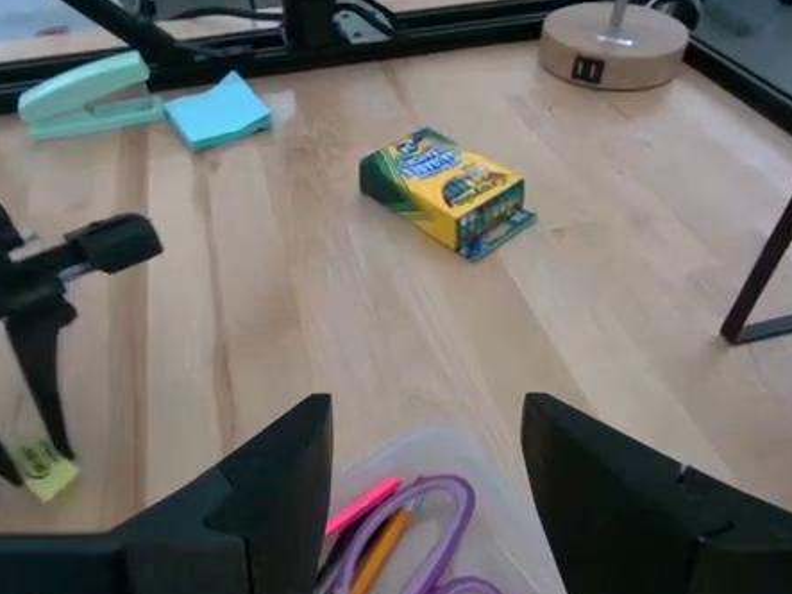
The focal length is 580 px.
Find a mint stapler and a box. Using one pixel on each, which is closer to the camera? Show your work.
Mint stapler: pixel (65, 110), depth ≈ 50.3 cm
Box: pixel (433, 179), depth ≈ 40.5 cm
Comparison: 40.5 < 50.3
Closer to the camera: box
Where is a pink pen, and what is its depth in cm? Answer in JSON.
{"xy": [390, 483], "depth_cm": 26.2}
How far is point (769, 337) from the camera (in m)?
0.34
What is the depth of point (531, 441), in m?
0.10
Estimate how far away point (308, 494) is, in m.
0.08
